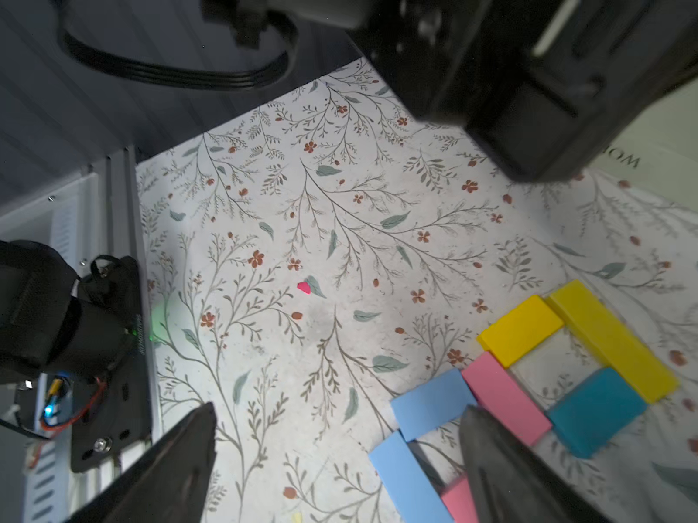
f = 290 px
need distance pixel (59,296) to the pink block @ (502,398)
Measure in cm.
roughly 35.1 centimeters
Give a pixel on a teal block, and its distance along the optical axis in cm.
(593,410), 21.3 centimeters
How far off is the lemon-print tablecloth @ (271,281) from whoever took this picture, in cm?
I can't find the lemon-print tablecloth in this picture.
